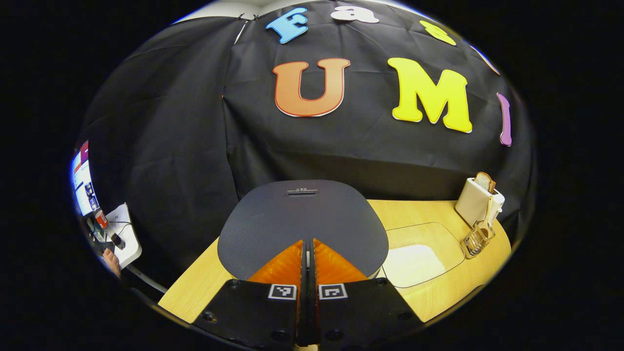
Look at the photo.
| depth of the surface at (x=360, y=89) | 426 millimeters |
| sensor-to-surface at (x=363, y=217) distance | 176 millimeters |
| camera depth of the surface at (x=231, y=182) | 727 millimeters |
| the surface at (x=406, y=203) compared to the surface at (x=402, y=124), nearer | the surface at (x=402, y=124) |
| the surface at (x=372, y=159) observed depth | 506 millimeters |
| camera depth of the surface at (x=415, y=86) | 336 millimeters |
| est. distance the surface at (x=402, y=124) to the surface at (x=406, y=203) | 338 millimeters |
